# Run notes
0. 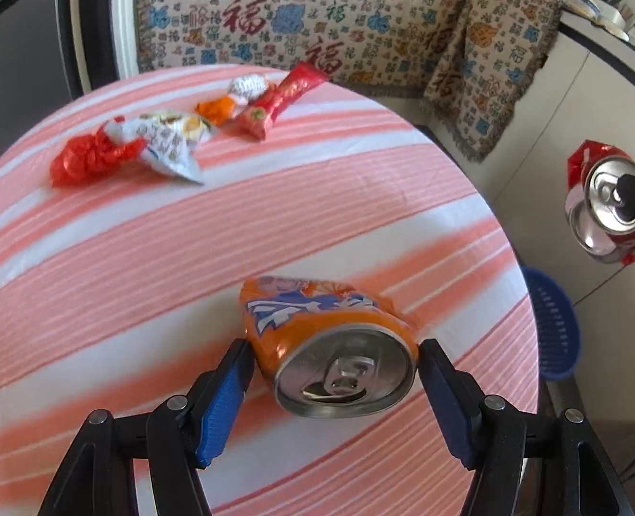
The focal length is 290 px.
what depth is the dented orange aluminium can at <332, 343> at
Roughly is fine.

10 cm.

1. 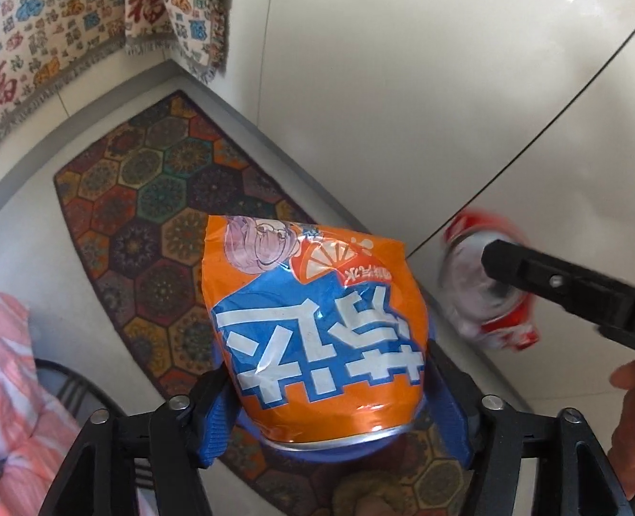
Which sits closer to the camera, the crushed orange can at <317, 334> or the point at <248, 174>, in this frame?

It's the crushed orange can at <317, 334>.

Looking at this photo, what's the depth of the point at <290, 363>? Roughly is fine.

The depth is 8 cm.

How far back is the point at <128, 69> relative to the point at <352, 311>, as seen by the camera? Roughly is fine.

I'd say 52 cm.

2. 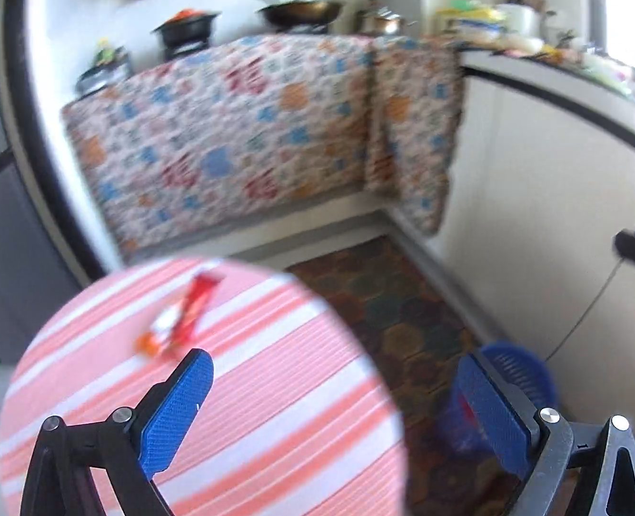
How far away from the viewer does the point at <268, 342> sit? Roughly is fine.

Approximately 38 cm.

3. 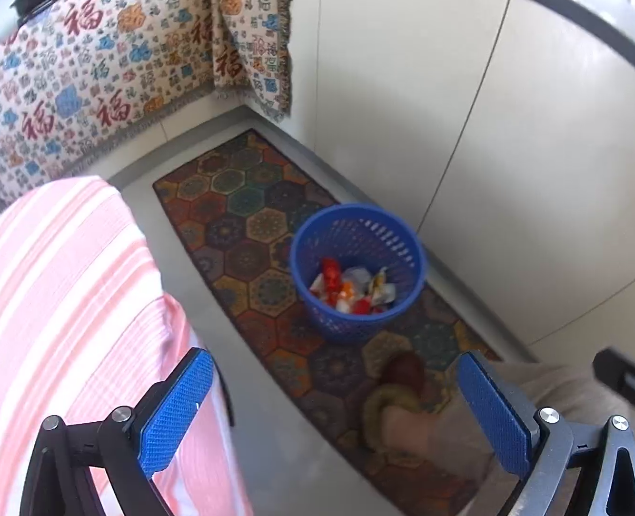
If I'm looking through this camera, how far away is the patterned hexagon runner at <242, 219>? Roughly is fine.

Approximately 94 cm.

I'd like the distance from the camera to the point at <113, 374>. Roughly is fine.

The camera is 22 cm from the point at <113, 374>.

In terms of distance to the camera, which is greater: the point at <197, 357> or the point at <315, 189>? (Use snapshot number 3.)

It's the point at <315, 189>.

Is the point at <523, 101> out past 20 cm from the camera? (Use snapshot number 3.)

Yep

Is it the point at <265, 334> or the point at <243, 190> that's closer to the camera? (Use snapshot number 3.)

The point at <265, 334> is in front.

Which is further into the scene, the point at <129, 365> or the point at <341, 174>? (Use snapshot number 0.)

The point at <341, 174>, I'd say.

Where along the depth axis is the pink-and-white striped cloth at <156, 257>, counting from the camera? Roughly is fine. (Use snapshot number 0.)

Estimated at 19 cm.

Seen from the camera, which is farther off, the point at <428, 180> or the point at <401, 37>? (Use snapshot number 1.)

The point at <428, 180> is more distant.

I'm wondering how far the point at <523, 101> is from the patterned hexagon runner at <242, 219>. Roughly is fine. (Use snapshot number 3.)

Just about 83 cm.

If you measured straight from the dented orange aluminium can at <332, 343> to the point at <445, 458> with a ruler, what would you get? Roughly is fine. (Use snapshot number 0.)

Looks like 12 cm.

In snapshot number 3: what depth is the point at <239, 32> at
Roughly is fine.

About 72 cm from the camera.

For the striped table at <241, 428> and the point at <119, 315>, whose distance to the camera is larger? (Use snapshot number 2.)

The point at <119, 315>, it's more distant.

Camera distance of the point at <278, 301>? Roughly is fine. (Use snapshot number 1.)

9 cm or so.

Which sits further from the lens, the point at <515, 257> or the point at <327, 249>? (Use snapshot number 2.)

The point at <327, 249> is deeper.

